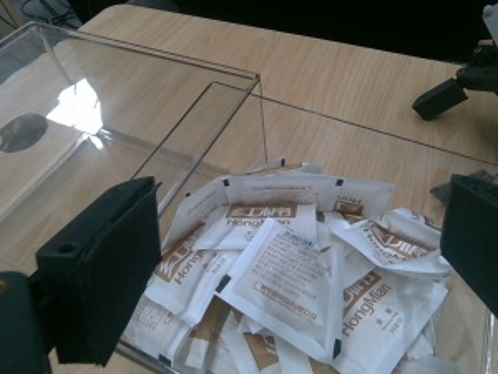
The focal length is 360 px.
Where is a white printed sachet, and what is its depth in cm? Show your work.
Pixel: (299, 187)
Opposite edges: (224, 185), (335, 193)
Span in pixels = sqrt((335 - 224)^2 + (193 - 185)^2) = 111 px
Real span: about 6.7 cm
Depth = focal length * real span / span in pixels = 360 * 6.7 / 111 = 21.7 cm
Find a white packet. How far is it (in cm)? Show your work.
Pixel: (283, 281)
Opposite edges: (270, 330), (321, 250)
Span in pixels = sqrt((321 - 270)^2 + (330 - 250)^2) = 95 px
Real span: about 4.3 cm
Depth = focal length * real span / span in pixels = 360 * 4.3 / 95 = 16.3 cm
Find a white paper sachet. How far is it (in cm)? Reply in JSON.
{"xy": [229, 235], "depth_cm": 20.5}
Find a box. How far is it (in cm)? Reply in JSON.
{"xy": [75, 112], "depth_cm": 33.6}
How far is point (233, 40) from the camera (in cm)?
43.4
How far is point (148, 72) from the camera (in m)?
0.251
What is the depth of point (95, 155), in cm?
32.9
